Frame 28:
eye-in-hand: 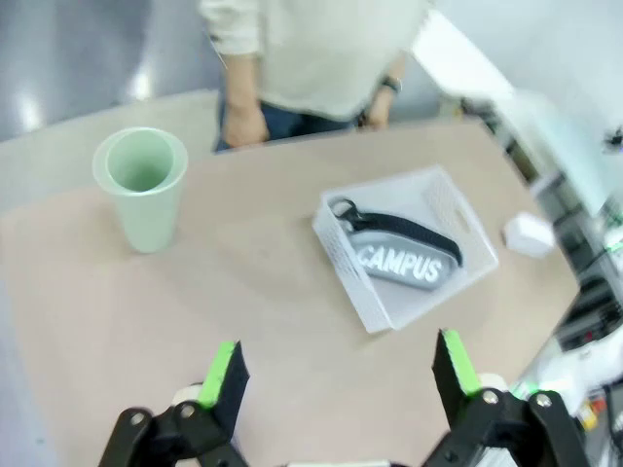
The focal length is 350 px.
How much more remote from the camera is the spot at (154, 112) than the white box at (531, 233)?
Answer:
0.96 metres.
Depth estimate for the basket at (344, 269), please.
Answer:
0.51 metres.
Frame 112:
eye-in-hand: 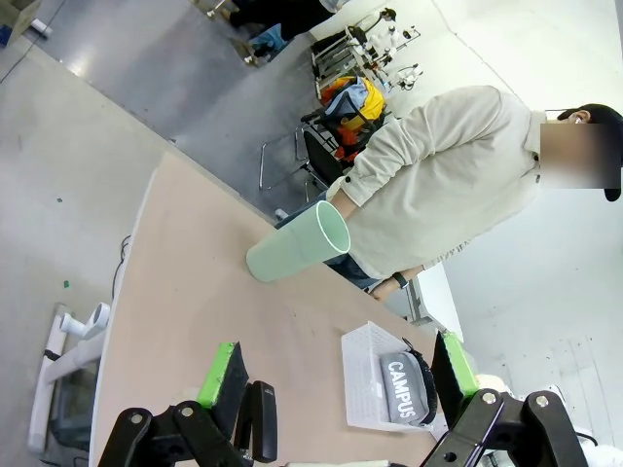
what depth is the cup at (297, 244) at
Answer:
0.52 metres.
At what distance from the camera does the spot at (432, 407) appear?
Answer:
0.72 metres.
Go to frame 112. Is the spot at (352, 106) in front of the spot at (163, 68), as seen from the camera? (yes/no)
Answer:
No.
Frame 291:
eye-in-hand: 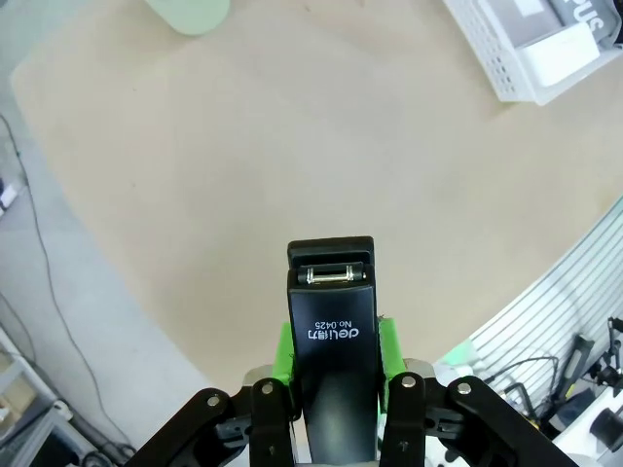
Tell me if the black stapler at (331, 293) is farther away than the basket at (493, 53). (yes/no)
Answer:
No.
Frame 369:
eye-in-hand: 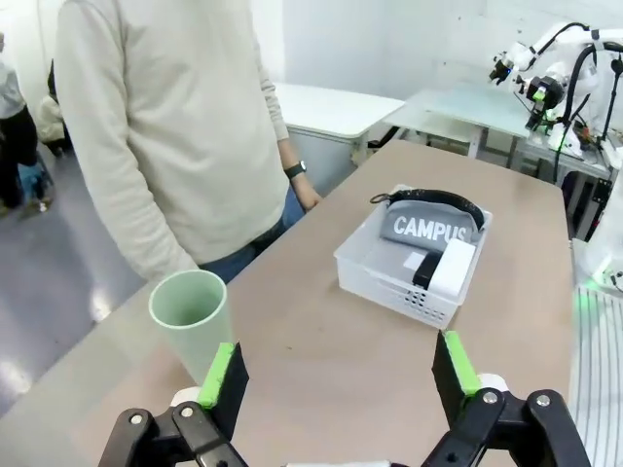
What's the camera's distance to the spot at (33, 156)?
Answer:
2.30 metres.
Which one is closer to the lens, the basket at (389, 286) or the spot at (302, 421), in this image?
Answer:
The spot at (302, 421).
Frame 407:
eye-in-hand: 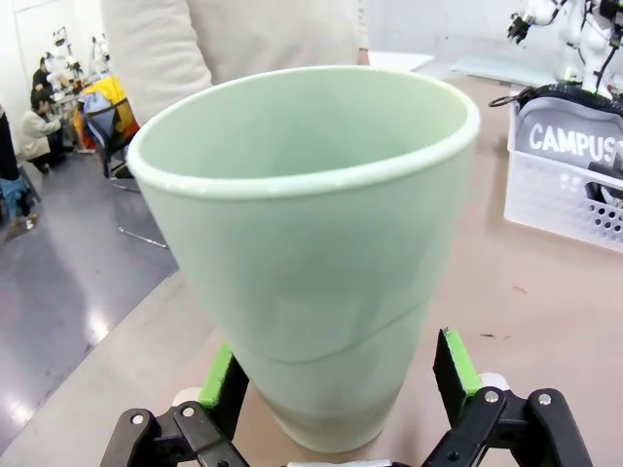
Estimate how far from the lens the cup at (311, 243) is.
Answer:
0.06 metres.
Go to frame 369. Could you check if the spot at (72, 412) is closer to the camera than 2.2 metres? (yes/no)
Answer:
Yes.
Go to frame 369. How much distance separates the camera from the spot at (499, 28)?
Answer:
2.53 metres.
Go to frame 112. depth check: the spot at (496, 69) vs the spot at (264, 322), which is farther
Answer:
The spot at (496, 69).
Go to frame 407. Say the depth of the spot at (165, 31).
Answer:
0.31 metres.
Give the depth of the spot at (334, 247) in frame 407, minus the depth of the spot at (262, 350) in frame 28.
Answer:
-0.38 metres.
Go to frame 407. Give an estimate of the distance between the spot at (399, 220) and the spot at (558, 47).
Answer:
3.60 metres.
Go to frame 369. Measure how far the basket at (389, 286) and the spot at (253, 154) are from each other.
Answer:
0.35 metres.
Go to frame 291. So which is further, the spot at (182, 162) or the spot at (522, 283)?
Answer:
The spot at (522, 283).
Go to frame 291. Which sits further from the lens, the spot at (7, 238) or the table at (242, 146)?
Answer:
The spot at (7, 238).
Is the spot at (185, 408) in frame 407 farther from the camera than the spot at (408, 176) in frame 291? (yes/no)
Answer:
No.
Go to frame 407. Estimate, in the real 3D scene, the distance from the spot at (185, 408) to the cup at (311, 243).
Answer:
0.07 metres.
